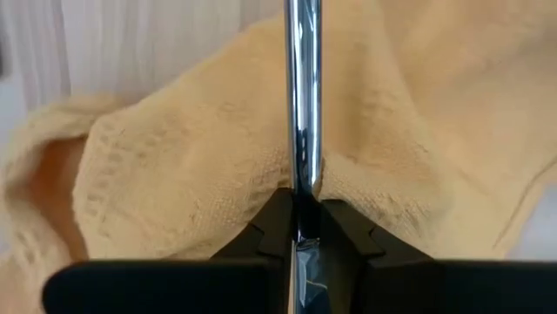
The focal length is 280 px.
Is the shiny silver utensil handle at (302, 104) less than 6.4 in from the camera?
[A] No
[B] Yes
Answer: [B] Yes
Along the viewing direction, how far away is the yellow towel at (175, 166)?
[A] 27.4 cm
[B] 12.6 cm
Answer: [B] 12.6 cm
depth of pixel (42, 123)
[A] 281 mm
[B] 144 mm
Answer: [B] 144 mm
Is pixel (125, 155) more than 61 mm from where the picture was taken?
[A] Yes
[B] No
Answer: [A] Yes
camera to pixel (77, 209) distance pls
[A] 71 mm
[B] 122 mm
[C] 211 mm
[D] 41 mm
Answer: [B] 122 mm
